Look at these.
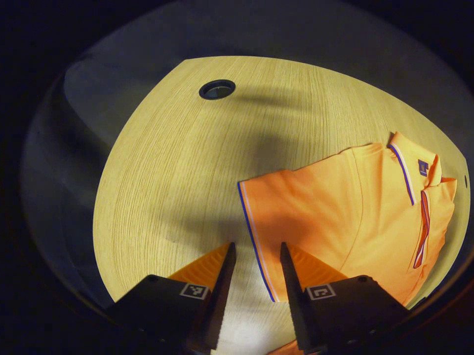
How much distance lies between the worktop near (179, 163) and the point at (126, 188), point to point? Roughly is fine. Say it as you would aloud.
nine centimetres
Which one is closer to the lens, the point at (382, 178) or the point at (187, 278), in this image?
the point at (187, 278)
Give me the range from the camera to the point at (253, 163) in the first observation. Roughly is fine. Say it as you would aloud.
seventeen centimetres
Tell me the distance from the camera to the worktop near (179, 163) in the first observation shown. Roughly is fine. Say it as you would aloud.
seventeen centimetres
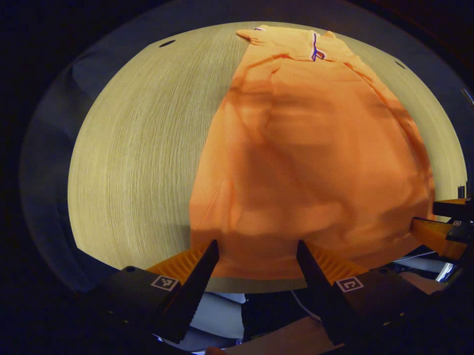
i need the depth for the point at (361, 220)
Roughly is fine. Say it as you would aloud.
thirteen centimetres
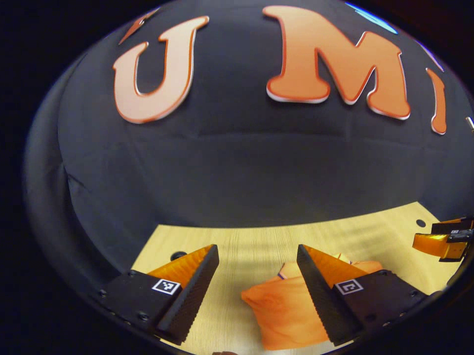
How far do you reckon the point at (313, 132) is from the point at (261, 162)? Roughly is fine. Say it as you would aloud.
thirteen centimetres
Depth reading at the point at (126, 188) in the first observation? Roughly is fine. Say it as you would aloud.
seventeen centimetres
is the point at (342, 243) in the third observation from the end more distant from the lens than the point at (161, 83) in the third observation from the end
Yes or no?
no
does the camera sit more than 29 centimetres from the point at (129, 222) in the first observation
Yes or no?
no
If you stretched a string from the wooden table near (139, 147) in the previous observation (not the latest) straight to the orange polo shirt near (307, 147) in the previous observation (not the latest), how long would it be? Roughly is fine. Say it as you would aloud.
twenty-one centimetres
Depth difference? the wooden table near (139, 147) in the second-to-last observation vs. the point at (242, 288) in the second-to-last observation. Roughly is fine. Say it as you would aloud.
four centimetres
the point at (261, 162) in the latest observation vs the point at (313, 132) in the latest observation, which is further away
the point at (261, 162) in the latest observation
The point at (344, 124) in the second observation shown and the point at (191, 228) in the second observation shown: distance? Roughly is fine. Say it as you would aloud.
twenty-three centimetres
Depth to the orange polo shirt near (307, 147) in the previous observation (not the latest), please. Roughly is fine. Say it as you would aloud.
fifteen centimetres
